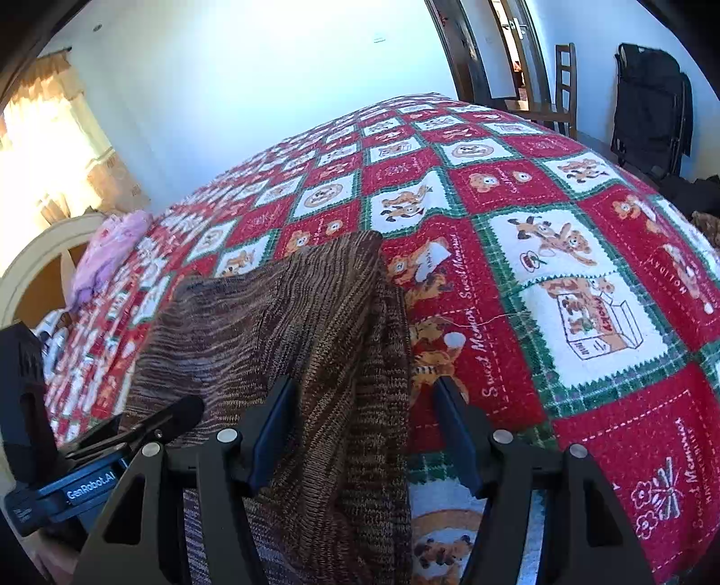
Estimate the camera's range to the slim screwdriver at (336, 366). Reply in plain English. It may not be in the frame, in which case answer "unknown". unknown
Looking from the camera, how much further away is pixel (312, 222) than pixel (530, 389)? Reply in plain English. About 0.182 m.
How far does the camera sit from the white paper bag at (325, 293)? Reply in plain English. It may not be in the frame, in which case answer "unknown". unknown
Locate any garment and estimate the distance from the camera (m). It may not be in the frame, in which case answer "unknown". (293, 324), 0.133 m
